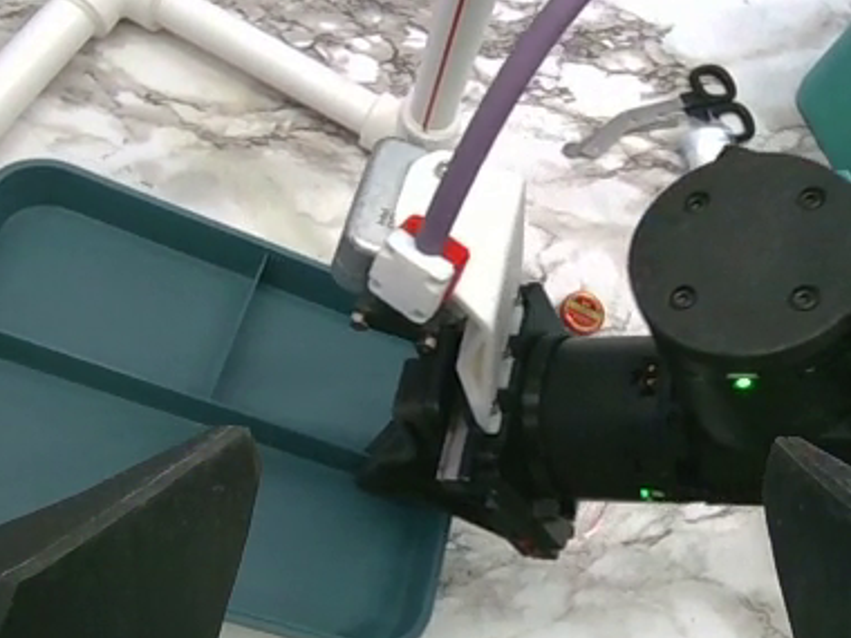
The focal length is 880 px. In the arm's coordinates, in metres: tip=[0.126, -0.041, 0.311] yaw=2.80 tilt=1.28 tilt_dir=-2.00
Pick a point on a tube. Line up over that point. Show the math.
Tube: at (57, 32)
Spot straight below the gripper: (348, 604)
Offset right in the image ≈ -0.169 m
Offset up in the image ≈ 0.281 m
Image right, in the arm's axes = (cos(yaw), sin(yaw)) = (cos(2.80), sin(2.80)) = (-0.942, 0.335)
Image up, in the arm's axes = (-sin(yaw), cos(yaw)) = (-0.335, -0.942)
Move = offset right × image right + offset up × image up = -0.169 × (-0.942, 0.335) + 0.281 × (-0.335, -0.942) = (0.065, -0.321) m
Goal = tip + move = (0.126, -0.041) + (0.065, -0.321) = (0.191, -0.362) m
Length of the move = √(0.065² + (-0.321)²) = 0.328 m
Lined up before moving (within 0.02 m)? 0.328 ≥ 0.02, so no
